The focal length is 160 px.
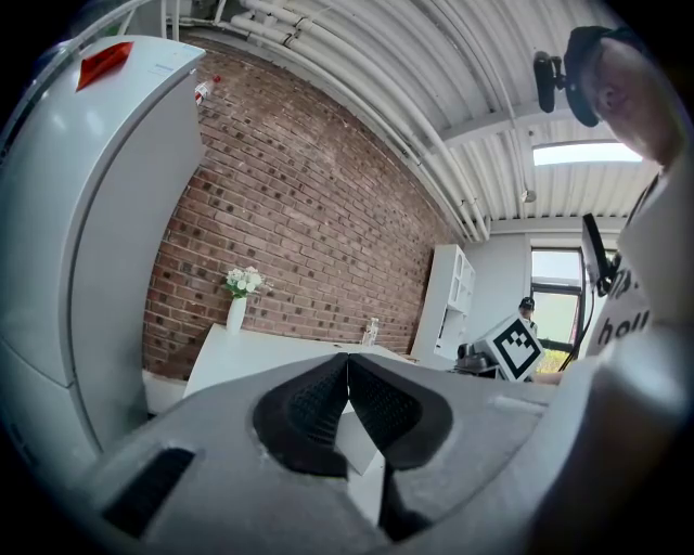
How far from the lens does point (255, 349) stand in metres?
0.621

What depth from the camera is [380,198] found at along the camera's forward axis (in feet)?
4.224

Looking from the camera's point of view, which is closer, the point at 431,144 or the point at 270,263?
the point at 270,263

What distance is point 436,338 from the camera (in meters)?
1.448

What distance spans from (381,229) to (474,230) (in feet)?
6.135

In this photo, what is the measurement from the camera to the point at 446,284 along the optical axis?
5.084ft

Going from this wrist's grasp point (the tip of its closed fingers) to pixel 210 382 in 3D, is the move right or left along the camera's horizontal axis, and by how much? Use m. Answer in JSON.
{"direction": "left", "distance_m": 0.381}

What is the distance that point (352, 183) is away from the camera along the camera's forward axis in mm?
1121

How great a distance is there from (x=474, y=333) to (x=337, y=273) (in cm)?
233.9

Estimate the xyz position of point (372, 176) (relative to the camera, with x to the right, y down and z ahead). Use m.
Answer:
(0.210, -0.822, 1.228)

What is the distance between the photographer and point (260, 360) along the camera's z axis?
556mm

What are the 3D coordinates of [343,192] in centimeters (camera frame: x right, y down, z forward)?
(-2.7, -58.2, 107.8)

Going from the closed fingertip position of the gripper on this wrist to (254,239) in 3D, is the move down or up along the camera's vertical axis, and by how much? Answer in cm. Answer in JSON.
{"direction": "up", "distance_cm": 24.2}

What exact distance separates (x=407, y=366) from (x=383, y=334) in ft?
4.740

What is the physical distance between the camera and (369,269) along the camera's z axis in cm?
126.2

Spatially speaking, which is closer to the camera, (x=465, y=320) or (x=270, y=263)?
(x=270, y=263)

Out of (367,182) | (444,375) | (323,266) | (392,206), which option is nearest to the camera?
(444,375)

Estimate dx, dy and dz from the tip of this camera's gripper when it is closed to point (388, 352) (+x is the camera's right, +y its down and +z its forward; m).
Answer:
(0.318, 0.558, 1.078)

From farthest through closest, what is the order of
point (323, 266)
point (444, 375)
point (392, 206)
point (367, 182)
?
point (392, 206), point (367, 182), point (323, 266), point (444, 375)

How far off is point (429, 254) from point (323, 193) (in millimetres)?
1433

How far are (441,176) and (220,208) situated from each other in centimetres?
191.7

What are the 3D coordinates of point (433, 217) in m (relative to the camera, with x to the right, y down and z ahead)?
(1.072, -0.719, 1.839)

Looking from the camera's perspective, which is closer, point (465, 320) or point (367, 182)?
point (367, 182)

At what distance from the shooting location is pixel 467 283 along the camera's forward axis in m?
1.949

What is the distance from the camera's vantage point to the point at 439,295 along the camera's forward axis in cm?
156.8

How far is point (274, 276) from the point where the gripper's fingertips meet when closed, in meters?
0.853

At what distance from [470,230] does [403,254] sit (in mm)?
1599
